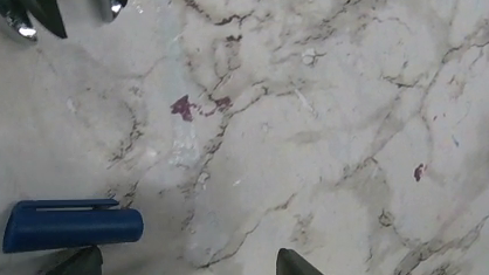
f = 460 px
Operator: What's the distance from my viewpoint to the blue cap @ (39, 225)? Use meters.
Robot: 0.131
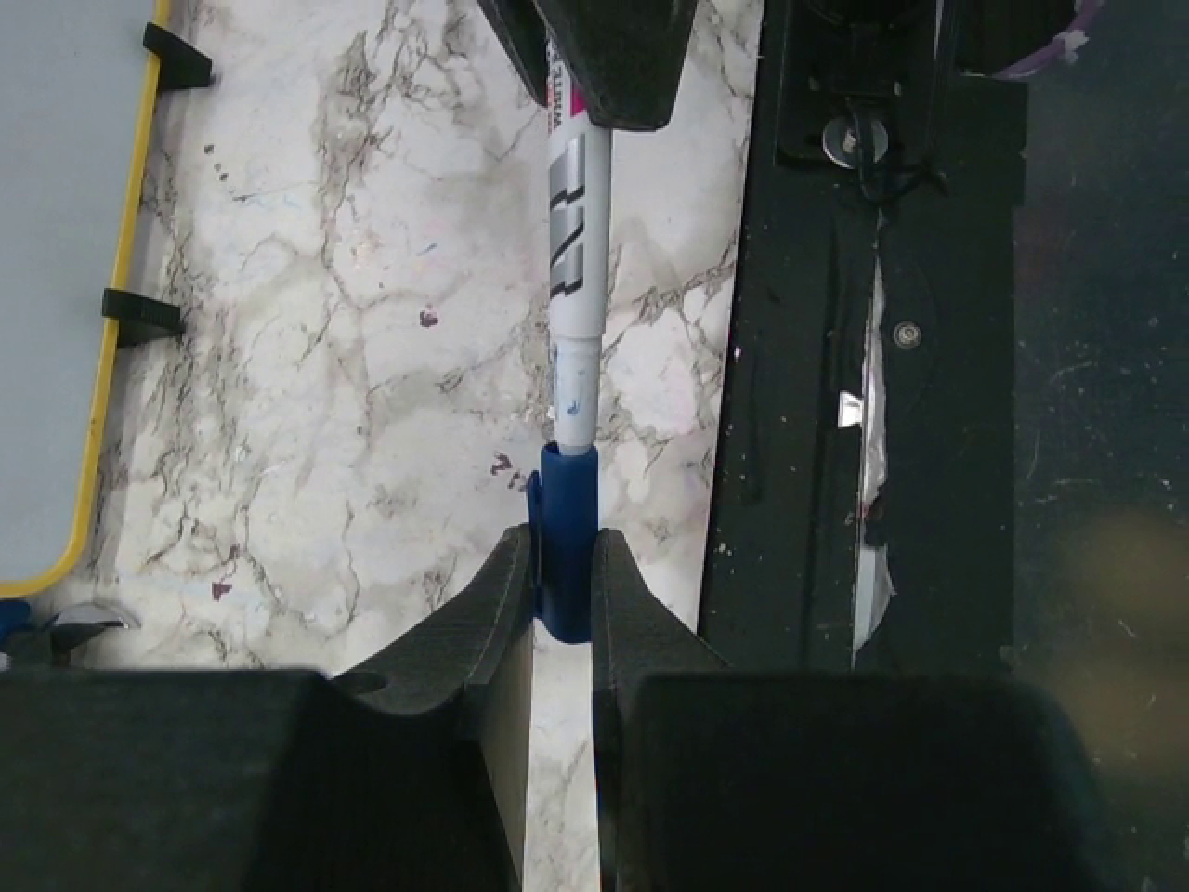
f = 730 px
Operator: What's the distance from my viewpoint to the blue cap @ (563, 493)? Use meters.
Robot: 0.135
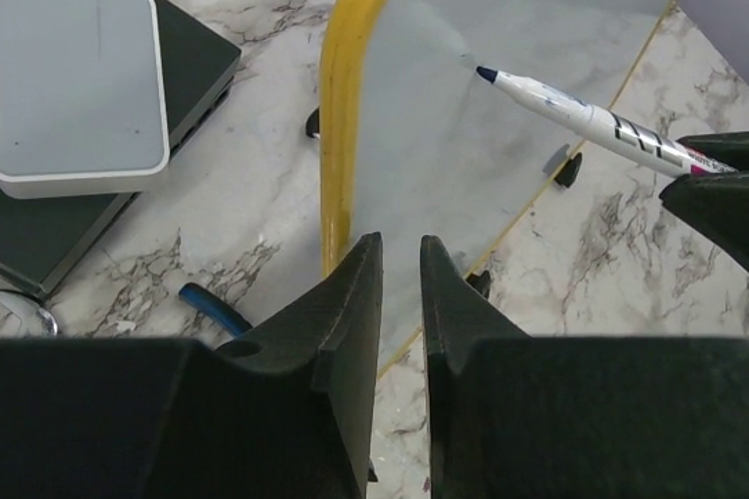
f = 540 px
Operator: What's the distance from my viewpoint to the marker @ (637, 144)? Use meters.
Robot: 0.154
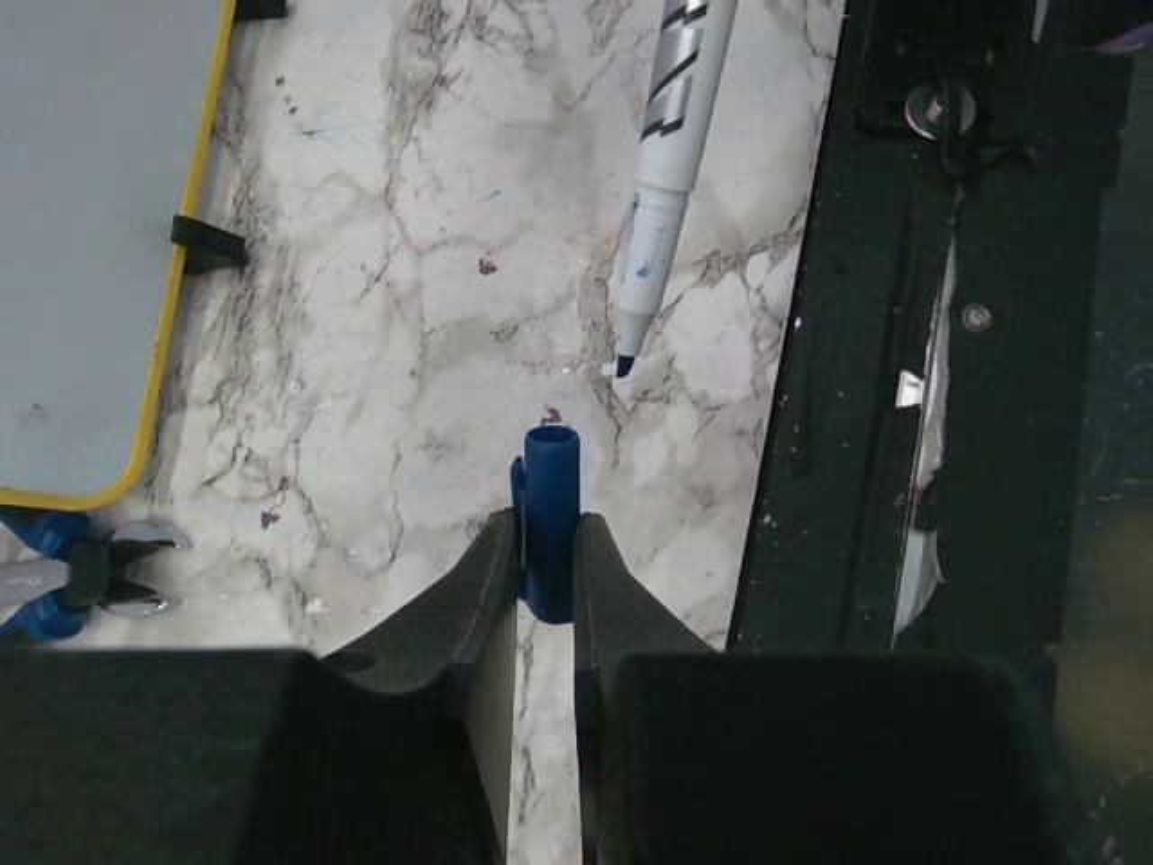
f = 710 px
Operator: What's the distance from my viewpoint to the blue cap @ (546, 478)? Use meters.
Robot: 0.136
